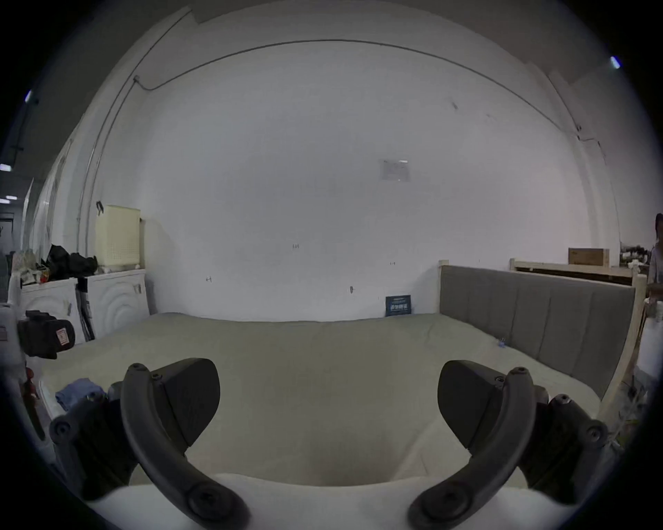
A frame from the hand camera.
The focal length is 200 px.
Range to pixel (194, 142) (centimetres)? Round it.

112

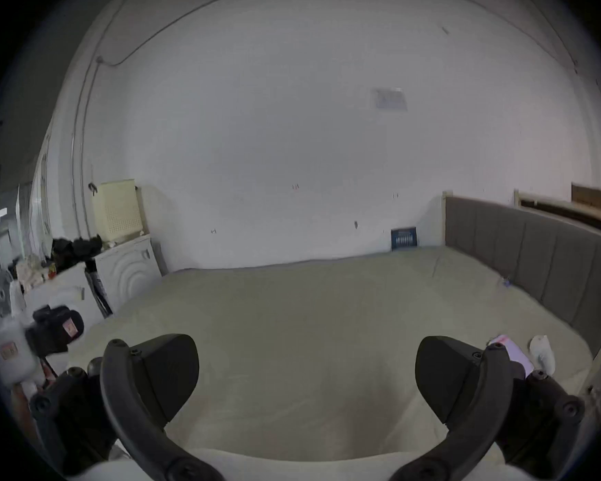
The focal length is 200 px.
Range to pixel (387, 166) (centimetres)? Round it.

105

